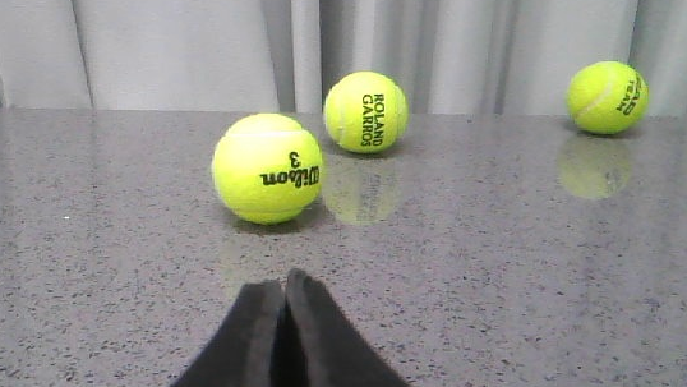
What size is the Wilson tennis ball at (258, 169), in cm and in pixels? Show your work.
Actual size ~ 6.6 cm
Edges: (211, 169), (322, 169)
Size in the image = 322 - 211 = 111 px
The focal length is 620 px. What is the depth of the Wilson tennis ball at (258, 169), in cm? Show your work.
Depth = focal length * actual size / size in the image = 620 * 6.6 / 111 = 36.9 cm
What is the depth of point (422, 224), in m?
0.392
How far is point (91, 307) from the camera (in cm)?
30.4
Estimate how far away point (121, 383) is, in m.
0.251
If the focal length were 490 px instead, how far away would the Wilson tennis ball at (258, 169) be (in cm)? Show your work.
Depth = focal length * actual size / size in the image = 490 * 6.6 / 111 = 29.1 cm
